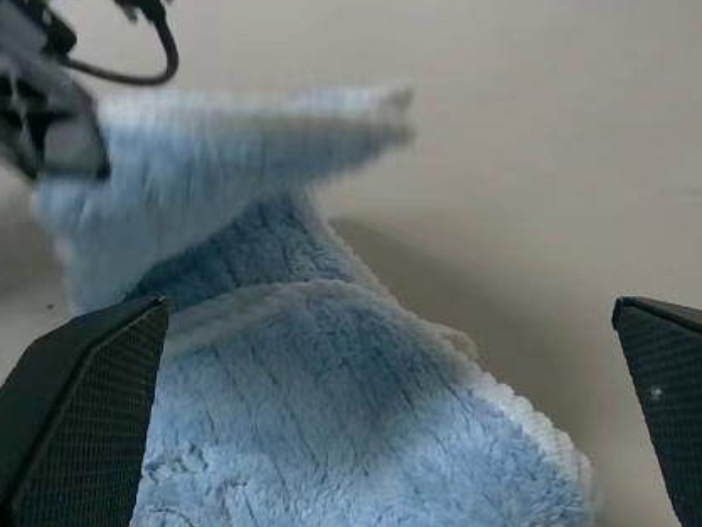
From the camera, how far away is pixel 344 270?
0.785 feet

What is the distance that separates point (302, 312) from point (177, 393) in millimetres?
47

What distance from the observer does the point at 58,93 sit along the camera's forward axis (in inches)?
7.78

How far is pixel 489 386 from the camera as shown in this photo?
7.54 inches

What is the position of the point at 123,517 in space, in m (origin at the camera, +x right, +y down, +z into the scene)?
(-0.028, 0.031, 0.081)

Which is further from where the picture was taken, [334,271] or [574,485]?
[334,271]

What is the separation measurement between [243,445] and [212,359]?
0.107 feet

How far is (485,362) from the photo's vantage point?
0.216m

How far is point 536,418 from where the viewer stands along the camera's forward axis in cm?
18.2

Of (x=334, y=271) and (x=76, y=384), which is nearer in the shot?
(x=76, y=384)

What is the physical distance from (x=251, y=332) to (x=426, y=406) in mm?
62

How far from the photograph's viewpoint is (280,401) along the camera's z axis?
0.202m

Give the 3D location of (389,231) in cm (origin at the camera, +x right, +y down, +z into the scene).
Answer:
(1.6, -1.3, 27.3)

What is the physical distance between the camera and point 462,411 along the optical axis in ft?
0.617

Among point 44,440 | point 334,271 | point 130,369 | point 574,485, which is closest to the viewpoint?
point 44,440

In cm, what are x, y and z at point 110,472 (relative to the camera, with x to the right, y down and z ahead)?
(-2.8, 2.4, 7.6)

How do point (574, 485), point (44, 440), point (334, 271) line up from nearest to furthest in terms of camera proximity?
point (44, 440), point (574, 485), point (334, 271)

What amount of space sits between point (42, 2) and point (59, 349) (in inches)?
6.46

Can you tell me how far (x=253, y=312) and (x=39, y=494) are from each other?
6.40 inches

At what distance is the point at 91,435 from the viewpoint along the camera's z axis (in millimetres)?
71

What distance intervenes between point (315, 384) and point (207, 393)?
0.111 ft

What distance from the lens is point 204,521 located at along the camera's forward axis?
179 millimetres
